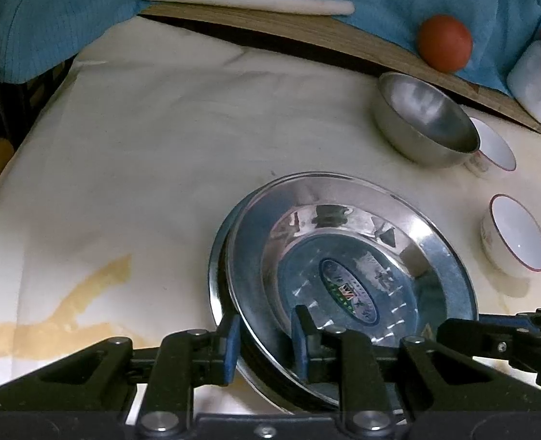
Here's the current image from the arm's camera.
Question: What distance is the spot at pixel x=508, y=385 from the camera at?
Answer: It's roughly 0.063 m from the lens.

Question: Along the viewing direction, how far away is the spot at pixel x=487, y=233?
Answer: Roughly 0.289 m.

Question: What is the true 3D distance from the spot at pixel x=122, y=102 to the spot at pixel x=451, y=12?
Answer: Estimated: 0.377 m.

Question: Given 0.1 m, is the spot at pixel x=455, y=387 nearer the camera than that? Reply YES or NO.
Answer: YES

